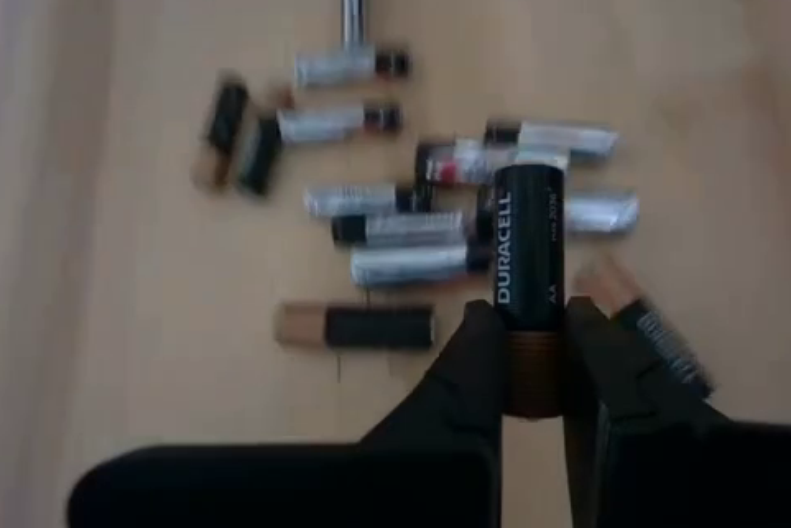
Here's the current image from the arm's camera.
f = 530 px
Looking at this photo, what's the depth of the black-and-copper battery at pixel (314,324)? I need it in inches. It's 6 in away.
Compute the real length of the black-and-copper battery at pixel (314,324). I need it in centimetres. Estimated 5 cm.
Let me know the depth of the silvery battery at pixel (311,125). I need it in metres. About 0.19 m from the camera.
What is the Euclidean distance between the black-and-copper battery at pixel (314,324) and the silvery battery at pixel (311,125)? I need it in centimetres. Approximately 7 cm.
